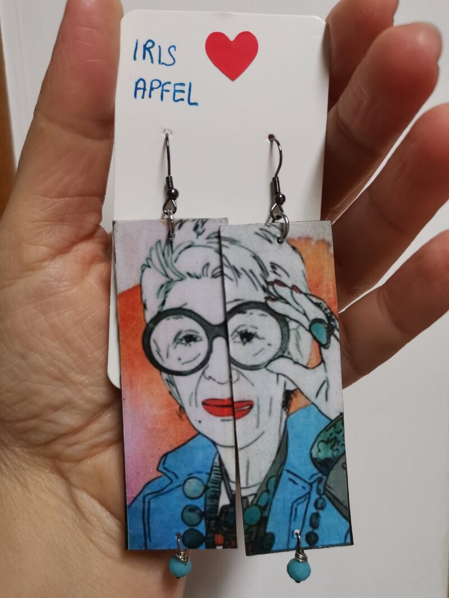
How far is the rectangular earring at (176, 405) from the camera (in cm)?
11.2
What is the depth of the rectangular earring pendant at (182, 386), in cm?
11.2
